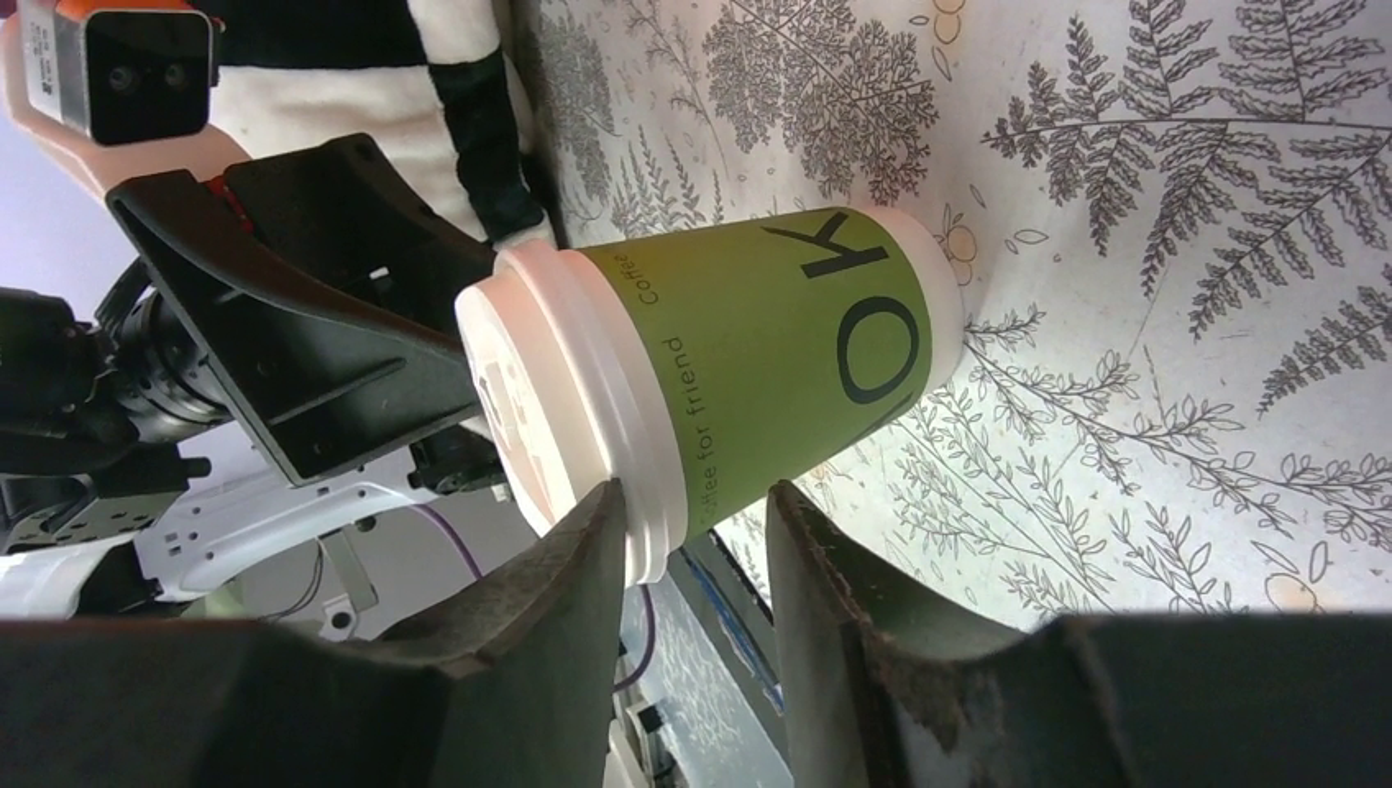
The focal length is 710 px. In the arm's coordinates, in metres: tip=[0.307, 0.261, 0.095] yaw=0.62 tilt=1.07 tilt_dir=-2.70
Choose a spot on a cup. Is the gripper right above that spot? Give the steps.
Cup: at (693, 357)
Where the gripper would land: (1018, 352)
Offset right in the image ~ -0.025 m
Offset up in the image ~ 0.013 m
Image right, in the arm's axes = (cos(yaw), sin(yaw)) = (cos(0.62), sin(0.62)) = (0.814, 0.581)
Image up, in the arm's axes = (-sin(yaw), cos(yaw)) = (-0.581, 0.814)
Move = offset right * image right + offset up * image up = -0.025 * (0.814, 0.581) + 0.013 * (-0.581, 0.814) = (-0.028, -0.004) m
Goal = tip + move = (0.307, 0.261) + (-0.028, -0.004) = (0.279, 0.257) m
Length of the move = sqrt((-0.028)**2 + (-0.004)**2) = 0.028 m
Lined up (within 0.02 m)? 0.028 >= 0.02, so no
